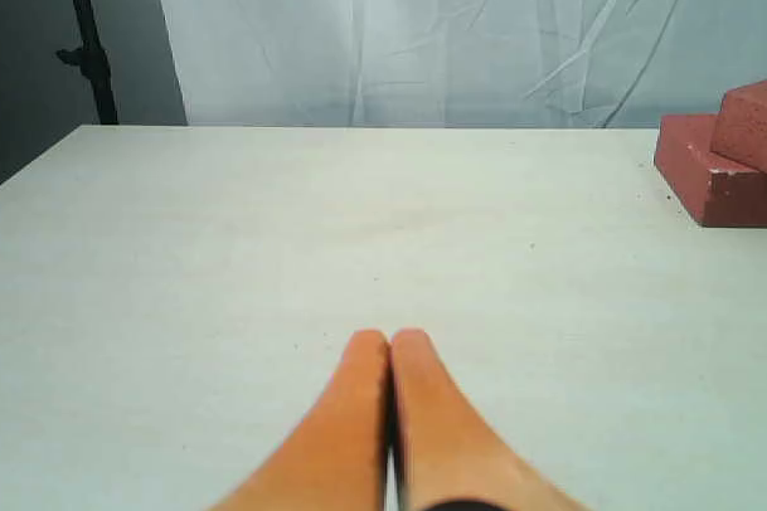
<question>What's the spacing between the jaw tips and the brick near [724, 194] (millimetres)? A rough figure will do. Leave out the unit.</question>
<answer>448</answer>
